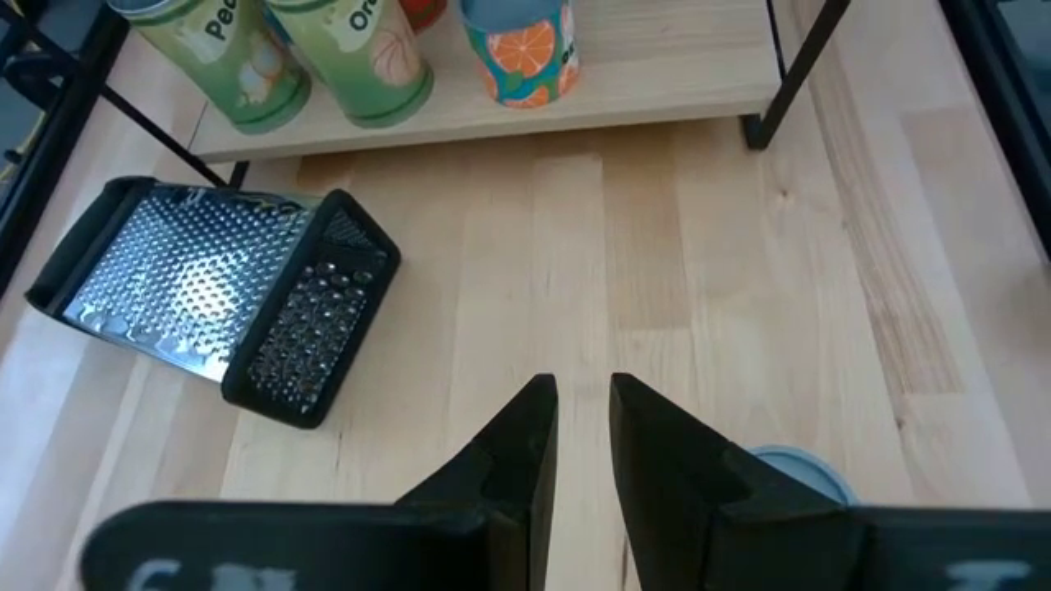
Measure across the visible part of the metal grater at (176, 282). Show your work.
Actual size ~ 10.1 cm
Opposite edges: (140, 348), (226, 194)
Size in pixels = sqrt((226 - 140)**2 + (348 - 194)**2) = 176 px
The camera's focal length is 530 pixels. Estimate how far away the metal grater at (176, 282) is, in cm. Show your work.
Depth = focal length * actual size / size in pixels = 530 * 10.1 / 176 = 30.4 cm
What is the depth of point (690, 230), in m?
0.329
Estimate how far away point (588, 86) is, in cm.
33.5
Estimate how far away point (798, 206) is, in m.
0.323
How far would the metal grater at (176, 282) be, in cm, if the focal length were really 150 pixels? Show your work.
Depth = focal length * actual size / size in pixels = 150 * 10.1 / 176 = 8.6 cm
